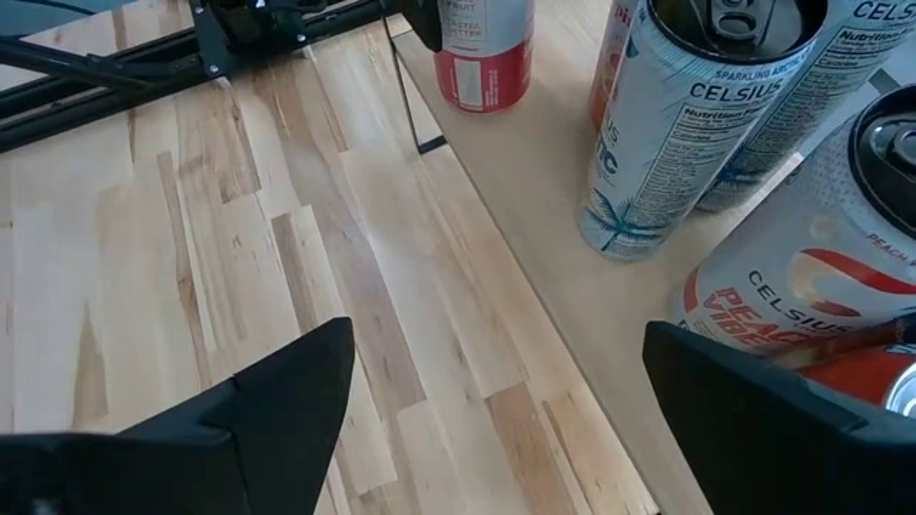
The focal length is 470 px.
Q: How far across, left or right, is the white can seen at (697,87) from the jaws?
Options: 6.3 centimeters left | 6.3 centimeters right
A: 6.3 centimeters right
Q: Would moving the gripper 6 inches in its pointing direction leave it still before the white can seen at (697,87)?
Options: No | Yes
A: No
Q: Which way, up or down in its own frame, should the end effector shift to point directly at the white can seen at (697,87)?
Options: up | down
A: up
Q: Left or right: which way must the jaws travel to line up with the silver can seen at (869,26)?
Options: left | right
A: right
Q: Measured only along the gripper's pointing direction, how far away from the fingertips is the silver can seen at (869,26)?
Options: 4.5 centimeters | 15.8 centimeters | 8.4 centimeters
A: 8.4 centimeters
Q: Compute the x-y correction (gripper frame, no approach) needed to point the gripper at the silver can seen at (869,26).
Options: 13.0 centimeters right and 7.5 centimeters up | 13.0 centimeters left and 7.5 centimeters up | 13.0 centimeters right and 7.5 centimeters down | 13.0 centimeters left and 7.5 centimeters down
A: 13.0 centimeters right and 7.5 centimeters up
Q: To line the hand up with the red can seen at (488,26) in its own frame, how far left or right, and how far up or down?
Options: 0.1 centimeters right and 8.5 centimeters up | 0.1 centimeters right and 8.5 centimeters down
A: 0.1 centimeters right and 8.5 centimeters up
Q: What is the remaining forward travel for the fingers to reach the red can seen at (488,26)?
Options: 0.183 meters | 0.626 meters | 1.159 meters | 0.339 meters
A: 0.183 meters
